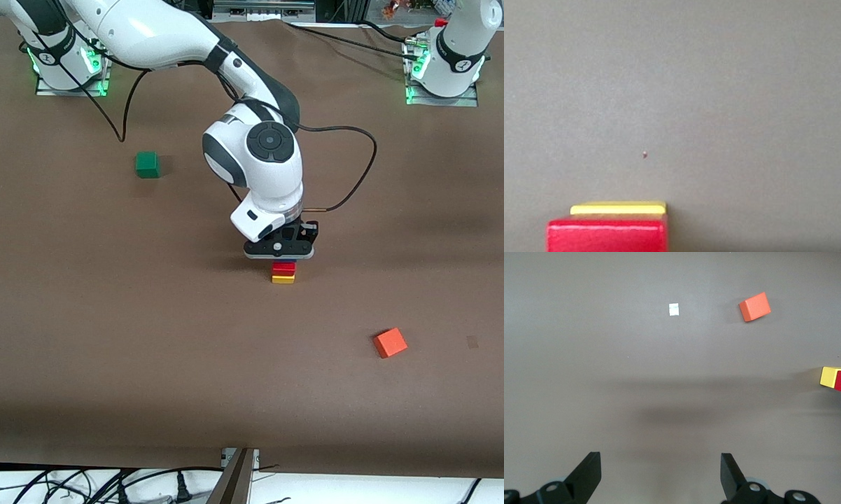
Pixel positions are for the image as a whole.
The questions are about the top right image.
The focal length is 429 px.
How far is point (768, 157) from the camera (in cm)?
26.2
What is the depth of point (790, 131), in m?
0.260
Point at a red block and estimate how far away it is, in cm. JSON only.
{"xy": [607, 240], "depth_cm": 17.2}
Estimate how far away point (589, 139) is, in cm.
27.4
